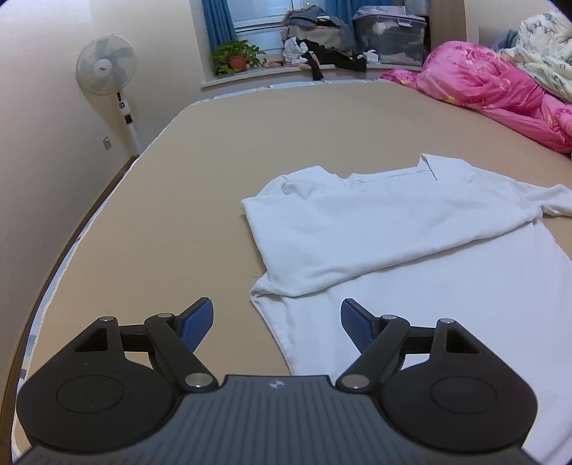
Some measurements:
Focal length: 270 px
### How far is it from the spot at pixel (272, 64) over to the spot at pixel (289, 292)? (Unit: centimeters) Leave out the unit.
228.7

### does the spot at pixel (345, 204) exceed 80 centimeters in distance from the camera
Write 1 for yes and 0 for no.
0

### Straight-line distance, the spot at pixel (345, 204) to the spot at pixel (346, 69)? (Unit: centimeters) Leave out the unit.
188.9

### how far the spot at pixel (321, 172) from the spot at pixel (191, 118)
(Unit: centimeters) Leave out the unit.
84.5

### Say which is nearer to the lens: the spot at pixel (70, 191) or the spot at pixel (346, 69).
spot at pixel (70, 191)

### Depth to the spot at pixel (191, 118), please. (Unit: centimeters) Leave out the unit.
102.6

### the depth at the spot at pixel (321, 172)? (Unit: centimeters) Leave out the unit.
44.3

